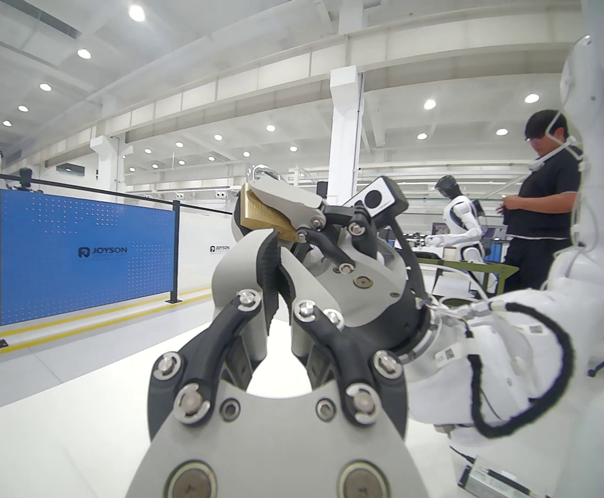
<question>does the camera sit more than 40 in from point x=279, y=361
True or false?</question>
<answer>False</answer>
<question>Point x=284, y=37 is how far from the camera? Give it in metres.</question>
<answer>About 3.755 m</answer>
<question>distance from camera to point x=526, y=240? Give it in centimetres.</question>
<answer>About 128.2 cm</answer>
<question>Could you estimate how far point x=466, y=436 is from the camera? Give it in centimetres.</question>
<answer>About 19.0 cm</answer>
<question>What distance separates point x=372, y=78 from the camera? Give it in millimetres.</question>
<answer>About 3322 mm</answer>
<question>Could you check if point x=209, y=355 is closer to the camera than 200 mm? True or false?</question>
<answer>True</answer>
